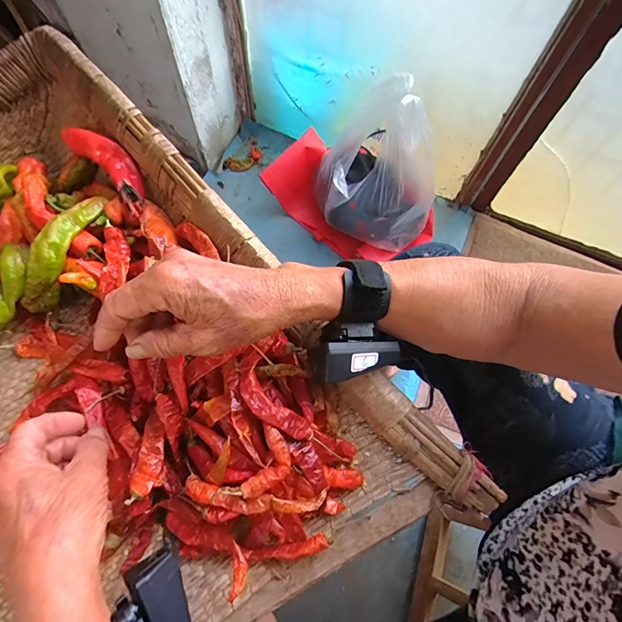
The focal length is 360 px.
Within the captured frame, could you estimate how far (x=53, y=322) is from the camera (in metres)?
0.388

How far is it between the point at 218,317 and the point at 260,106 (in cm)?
98.4

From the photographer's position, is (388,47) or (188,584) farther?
(388,47)

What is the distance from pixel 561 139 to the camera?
712 millimetres

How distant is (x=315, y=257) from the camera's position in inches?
35.19

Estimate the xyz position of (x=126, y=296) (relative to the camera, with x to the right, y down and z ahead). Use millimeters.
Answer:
(-113, -9, 223)

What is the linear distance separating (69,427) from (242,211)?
0.780 metres

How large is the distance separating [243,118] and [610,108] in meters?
0.853

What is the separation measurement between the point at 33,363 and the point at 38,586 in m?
0.253

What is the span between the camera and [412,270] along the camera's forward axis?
27.5cm

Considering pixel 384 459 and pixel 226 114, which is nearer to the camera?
pixel 384 459

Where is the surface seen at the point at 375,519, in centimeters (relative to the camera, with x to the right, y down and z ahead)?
(5.2, 17.0, 29.5)

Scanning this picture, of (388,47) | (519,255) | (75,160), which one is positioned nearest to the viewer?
(75,160)

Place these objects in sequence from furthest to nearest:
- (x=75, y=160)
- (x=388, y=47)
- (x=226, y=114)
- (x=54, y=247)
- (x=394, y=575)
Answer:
(x=226, y=114) → (x=388, y=47) → (x=394, y=575) → (x=75, y=160) → (x=54, y=247)

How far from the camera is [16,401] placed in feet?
1.175

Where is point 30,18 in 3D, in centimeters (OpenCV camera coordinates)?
(-60.6, -63.3, 78.5)

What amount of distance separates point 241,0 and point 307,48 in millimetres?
171

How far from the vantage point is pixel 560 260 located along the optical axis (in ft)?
2.927

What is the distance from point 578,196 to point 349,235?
0.526m

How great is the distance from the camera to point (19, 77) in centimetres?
41.6

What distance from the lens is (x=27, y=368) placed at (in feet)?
1.226

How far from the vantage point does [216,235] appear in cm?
34.9

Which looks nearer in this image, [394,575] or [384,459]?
[384,459]
